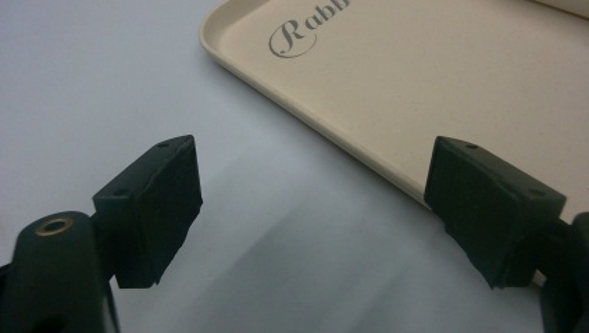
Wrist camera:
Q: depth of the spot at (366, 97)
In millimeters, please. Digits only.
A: 151
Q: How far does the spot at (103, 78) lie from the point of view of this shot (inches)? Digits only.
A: 7.6
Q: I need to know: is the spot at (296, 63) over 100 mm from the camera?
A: yes
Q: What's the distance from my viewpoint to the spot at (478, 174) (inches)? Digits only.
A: 3.0
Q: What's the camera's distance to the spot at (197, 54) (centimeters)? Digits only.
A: 19.2
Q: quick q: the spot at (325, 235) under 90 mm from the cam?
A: no
